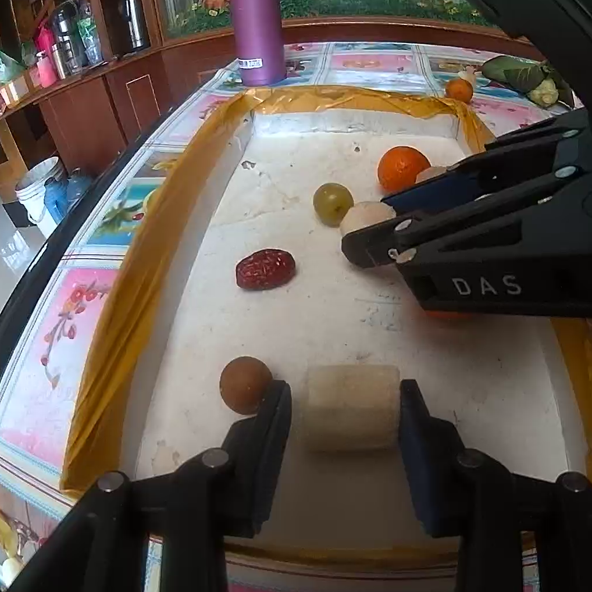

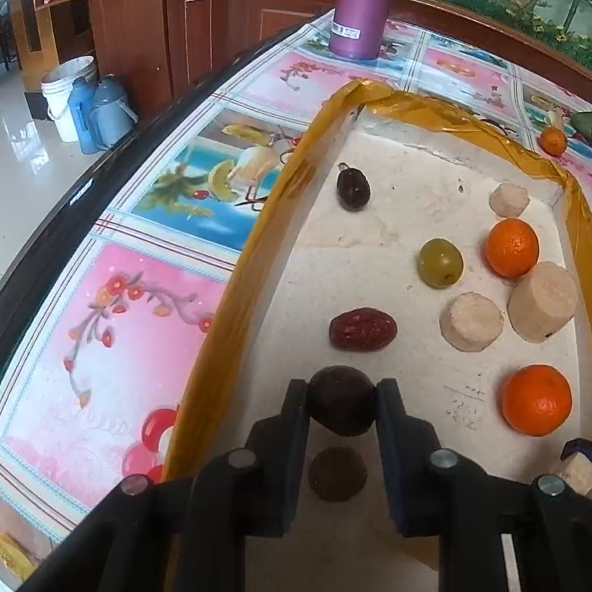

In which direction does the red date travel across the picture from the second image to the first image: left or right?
left

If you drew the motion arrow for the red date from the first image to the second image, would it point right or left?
right

